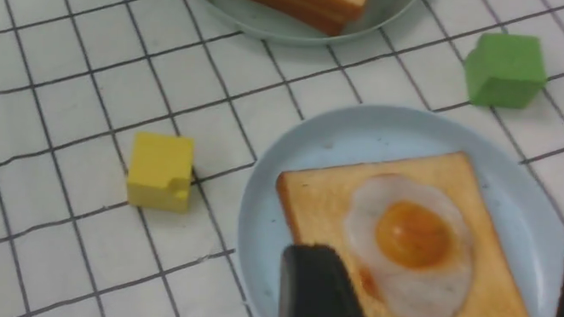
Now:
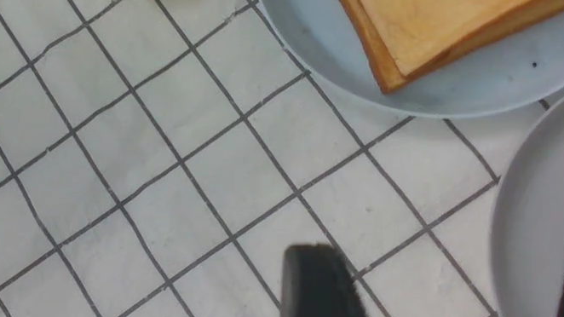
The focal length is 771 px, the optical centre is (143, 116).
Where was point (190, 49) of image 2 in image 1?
[160, 274]
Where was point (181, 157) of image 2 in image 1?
out of view
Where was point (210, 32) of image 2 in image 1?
[181, 265]
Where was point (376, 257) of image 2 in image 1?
out of view
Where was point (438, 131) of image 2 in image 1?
out of view
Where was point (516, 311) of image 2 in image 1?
out of view
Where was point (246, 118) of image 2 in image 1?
out of view
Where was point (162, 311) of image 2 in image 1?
out of view
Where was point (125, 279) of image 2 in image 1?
out of view
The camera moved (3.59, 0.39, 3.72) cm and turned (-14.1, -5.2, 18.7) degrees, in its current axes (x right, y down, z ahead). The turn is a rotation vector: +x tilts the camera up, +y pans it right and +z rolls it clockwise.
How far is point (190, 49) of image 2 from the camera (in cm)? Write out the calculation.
In image 1: (160, 274)
Lens distortion: small
Corrected for the turn = (160, 274) rotated by (14.1, 5.2, -18.7) degrees = (247, 61)
Parallax in x = 247 - 190 = 57 px
Pixels from centre = 247 - 143 = 104 px
Depth = (focal length × move right - pixels from centre × move ahead) / parallax = (771 × 3.59 - 104 × 3.72) / 57 = (2767.89 - 386.88) / 57 = 2381.01 / 57 = 41.8 cm
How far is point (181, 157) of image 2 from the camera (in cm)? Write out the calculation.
In image 1: out of view, so can't triangulate
Depth ≈ 40.7 cm
